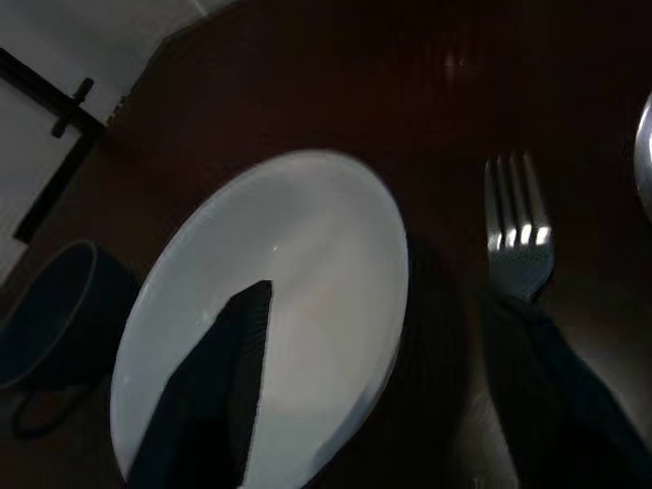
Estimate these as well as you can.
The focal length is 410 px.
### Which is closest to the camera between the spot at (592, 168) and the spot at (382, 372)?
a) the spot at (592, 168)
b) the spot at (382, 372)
b

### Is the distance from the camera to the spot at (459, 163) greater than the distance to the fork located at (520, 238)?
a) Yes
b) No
a

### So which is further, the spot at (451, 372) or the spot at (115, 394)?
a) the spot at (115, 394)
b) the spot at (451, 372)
a

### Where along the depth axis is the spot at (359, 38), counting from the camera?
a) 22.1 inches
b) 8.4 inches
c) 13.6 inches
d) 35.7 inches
c

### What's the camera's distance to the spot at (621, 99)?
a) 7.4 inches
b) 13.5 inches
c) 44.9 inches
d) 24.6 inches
a

